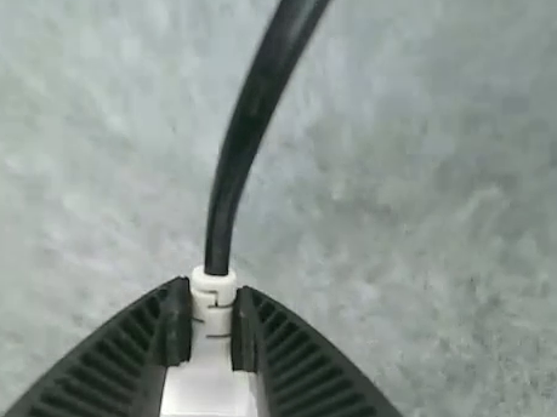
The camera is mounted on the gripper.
Depth of the surface at (175, 43) from the viewer, in cm?
19.2
Could you estimate how far the surface at (200, 16) is from the camera, in cm?
19.1
Find the depth of the surface at (378, 411). Answer in cm.
9.0
Please report how much more distance separates the camera from the surface at (489, 230) than from the surface at (87, 4). Answer in cm.
4.1
